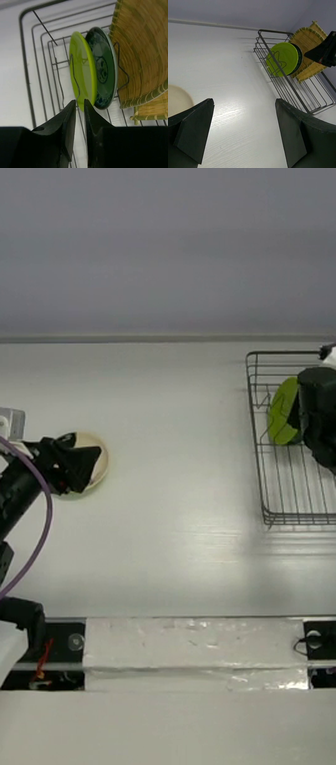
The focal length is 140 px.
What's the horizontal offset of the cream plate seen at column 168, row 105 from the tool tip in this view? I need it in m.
About 0.209m left.
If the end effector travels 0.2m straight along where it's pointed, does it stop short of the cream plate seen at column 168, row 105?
no
